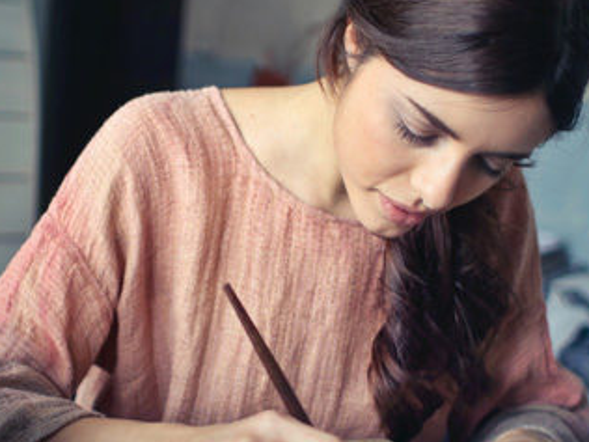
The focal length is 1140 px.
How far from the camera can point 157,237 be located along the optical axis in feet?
4.07

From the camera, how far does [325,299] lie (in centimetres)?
129

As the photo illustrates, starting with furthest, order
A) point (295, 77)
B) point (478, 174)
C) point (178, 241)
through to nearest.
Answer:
point (295, 77) > point (178, 241) > point (478, 174)

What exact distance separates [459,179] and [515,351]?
395 millimetres

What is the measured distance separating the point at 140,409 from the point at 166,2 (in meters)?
2.38

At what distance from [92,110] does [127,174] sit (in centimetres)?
233

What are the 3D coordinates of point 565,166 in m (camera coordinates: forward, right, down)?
(2.70, 0.63, -0.13)

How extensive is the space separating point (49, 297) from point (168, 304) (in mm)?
185

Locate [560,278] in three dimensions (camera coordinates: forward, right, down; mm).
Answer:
(2604, 596, 131)

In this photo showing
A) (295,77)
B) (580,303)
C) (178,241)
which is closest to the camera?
(178,241)

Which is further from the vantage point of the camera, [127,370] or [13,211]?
[13,211]

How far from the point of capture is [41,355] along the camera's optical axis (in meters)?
1.08

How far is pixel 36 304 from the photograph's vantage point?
1096mm

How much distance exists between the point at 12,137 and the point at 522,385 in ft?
7.33

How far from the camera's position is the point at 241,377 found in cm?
127

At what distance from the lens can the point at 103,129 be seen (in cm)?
124

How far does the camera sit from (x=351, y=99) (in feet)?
3.55

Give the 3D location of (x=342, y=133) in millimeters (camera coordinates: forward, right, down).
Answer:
(1099, 45, -83)

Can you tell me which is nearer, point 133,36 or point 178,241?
point 178,241

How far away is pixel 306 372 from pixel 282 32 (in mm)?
2079

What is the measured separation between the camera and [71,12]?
3.39 metres

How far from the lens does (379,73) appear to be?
1.04 m

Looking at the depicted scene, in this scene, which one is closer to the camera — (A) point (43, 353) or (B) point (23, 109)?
(A) point (43, 353)
